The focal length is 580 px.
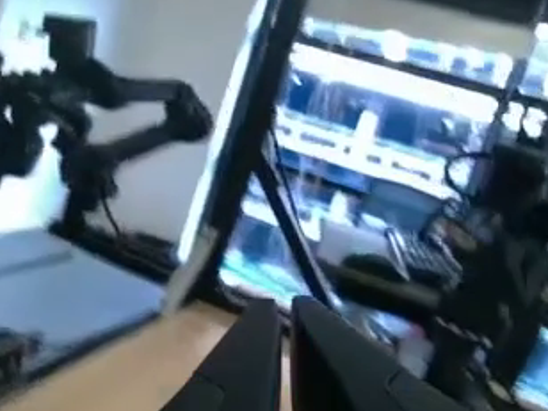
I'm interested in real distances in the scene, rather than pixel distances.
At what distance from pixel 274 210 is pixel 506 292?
33.9 centimetres

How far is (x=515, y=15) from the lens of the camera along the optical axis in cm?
318.9

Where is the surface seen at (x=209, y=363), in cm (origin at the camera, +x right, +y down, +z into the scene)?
(-0.9, 2.1, 7.6)

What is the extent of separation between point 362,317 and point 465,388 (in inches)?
13.16

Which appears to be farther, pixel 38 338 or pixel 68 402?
pixel 38 338

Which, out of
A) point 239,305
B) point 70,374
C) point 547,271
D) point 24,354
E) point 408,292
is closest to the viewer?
point 24,354

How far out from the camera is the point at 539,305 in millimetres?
594

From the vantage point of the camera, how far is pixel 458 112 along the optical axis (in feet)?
11.028

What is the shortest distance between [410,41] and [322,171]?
0.872m

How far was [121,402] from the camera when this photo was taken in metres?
0.513

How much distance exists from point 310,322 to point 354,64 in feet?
11.625

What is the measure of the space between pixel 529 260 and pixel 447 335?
8.96 inches

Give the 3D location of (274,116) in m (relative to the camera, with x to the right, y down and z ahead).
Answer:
(-0.001, -0.124, 0.818)

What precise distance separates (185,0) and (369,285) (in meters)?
0.601

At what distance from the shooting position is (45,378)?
1.671 feet

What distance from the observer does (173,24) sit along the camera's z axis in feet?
3.135

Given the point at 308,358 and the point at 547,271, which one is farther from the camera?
the point at 547,271

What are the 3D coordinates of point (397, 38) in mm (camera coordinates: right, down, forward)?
(686, -939, 3355)

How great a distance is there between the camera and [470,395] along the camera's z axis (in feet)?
2.489

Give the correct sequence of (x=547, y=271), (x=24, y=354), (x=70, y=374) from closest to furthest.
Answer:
1. (x=24, y=354)
2. (x=70, y=374)
3. (x=547, y=271)

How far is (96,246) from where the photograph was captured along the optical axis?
0.927m

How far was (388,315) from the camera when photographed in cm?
108.4
